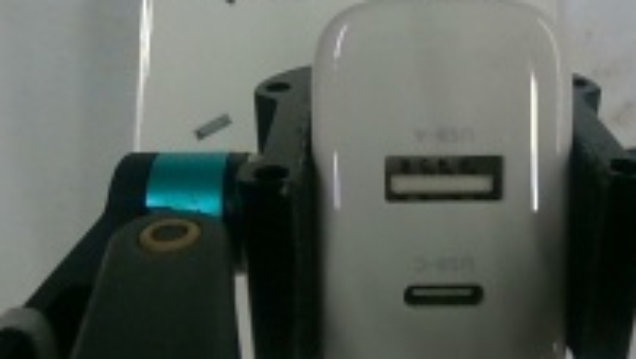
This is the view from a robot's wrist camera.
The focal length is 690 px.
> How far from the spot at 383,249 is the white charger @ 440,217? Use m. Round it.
0.01
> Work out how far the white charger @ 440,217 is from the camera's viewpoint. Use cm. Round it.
9
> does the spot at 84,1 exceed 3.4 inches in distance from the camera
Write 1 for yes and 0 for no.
1
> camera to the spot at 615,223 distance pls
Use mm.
82
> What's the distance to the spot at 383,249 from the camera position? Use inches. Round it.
4
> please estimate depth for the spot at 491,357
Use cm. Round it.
9
